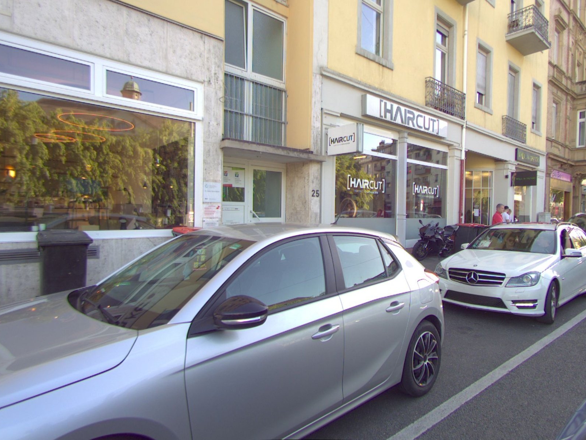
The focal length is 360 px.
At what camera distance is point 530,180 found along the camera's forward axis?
14.8m

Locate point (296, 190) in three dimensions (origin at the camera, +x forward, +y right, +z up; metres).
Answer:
(8.46, 0.08, 0.67)

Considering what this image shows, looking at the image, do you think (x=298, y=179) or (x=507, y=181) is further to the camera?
(x=507, y=181)

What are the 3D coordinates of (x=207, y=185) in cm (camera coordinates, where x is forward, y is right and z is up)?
(656, -152, 59)

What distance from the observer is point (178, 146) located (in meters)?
7.53

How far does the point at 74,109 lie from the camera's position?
6.17 metres

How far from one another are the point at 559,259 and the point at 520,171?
450 inches

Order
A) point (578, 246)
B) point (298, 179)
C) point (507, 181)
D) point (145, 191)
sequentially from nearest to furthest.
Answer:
point (578, 246) → point (298, 179) → point (145, 191) → point (507, 181)

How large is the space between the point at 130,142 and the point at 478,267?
360 inches

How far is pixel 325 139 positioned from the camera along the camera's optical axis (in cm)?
834

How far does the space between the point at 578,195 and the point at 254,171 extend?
2364cm

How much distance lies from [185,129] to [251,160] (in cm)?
156

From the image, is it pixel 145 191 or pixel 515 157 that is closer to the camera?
pixel 145 191

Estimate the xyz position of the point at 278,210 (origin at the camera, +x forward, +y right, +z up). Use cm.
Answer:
(904, -36, 23)

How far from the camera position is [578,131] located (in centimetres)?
2082

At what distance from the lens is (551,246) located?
6461 mm

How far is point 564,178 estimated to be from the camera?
19.5 meters

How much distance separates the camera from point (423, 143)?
36.6ft

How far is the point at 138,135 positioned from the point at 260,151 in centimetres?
425

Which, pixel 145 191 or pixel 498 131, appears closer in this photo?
pixel 145 191

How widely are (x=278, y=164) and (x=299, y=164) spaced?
0.54 metres

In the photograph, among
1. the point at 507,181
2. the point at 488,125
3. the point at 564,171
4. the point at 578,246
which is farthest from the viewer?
the point at 564,171

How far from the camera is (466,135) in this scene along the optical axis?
12363mm
